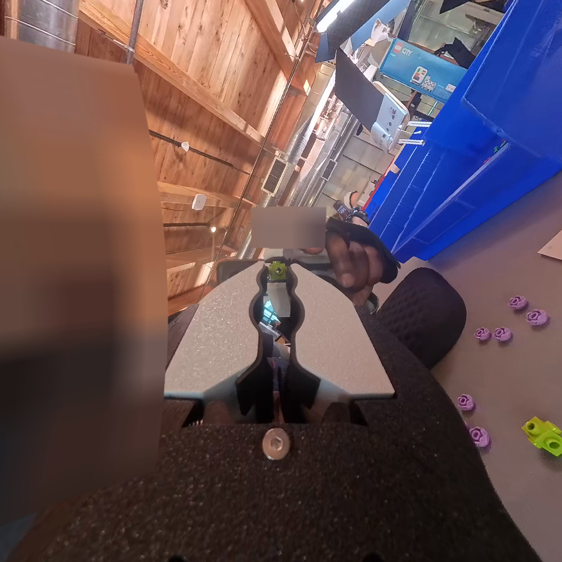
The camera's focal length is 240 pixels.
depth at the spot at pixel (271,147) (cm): 465.3
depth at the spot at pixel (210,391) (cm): 6.4
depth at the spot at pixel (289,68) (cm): 400.2
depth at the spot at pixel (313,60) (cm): 432.5
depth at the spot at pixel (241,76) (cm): 350.0
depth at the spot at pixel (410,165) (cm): 44.5
